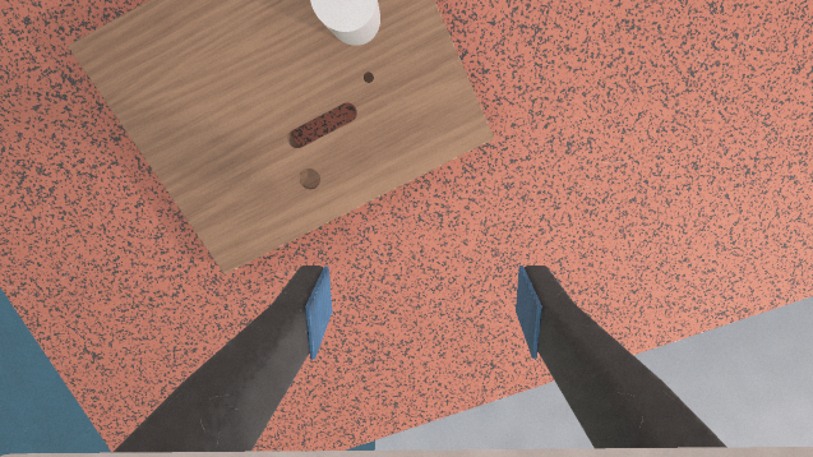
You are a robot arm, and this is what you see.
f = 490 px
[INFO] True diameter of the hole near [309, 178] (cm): 1 cm
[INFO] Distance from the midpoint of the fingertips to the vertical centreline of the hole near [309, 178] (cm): 5 cm
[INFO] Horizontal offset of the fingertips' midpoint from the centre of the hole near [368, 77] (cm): 7 cm
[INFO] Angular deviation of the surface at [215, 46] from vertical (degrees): 90°
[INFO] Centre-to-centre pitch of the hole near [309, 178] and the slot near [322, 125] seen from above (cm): 2 cm
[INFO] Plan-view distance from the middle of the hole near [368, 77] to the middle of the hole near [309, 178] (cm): 5 cm
